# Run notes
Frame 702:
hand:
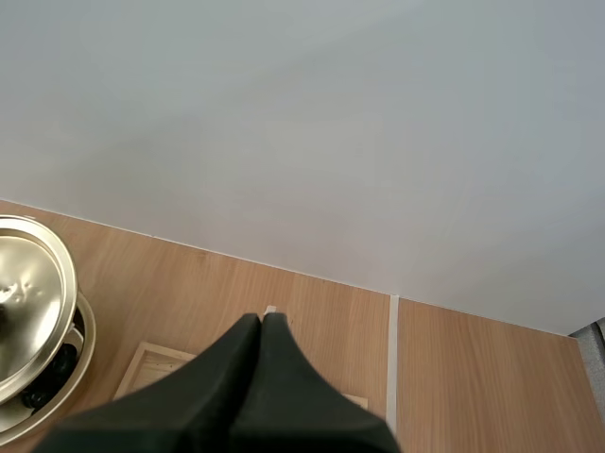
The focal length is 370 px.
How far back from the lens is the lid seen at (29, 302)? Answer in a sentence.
The distance between the lens and the lid seen at (29, 302) is 323 mm.
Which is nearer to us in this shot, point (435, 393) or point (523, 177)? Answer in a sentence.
Comparing how far point (435, 393) and point (523, 177) are from the camera, the nearer is point (523, 177).
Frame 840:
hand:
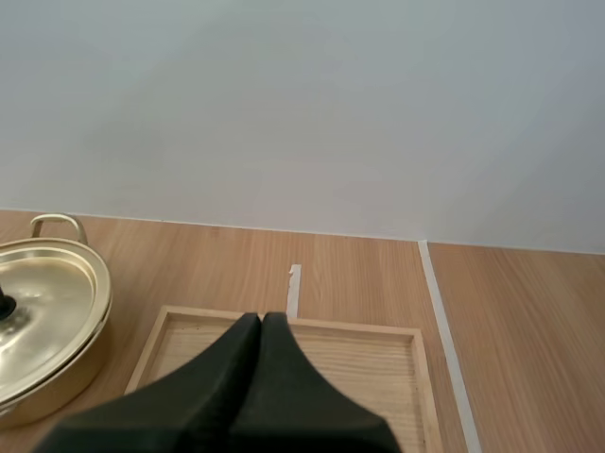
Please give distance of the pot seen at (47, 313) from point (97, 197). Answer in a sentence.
The real-world distance between the pot seen at (47, 313) and point (97, 197) is approximately 216 mm.
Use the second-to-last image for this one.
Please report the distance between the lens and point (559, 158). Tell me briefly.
The range from the camera to point (559, 158) is 296 mm.
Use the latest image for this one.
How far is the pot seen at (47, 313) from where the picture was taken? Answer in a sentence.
The z-distance from the camera to the pot seen at (47, 313) is 300 mm.
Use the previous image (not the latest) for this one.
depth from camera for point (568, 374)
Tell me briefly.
From the lens, point (568, 374) is about 481 mm away.
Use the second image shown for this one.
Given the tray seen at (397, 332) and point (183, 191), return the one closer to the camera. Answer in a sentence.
Comparing the tray seen at (397, 332) and point (183, 191), the smaller distance from the camera belongs to the tray seen at (397, 332).
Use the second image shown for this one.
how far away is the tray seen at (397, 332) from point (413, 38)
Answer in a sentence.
The 3D distance between point (413, 38) and the tray seen at (397, 332) comes to 272 mm.
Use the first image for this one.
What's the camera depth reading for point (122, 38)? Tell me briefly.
The distance between the lens and point (122, 38) is 285 mm.
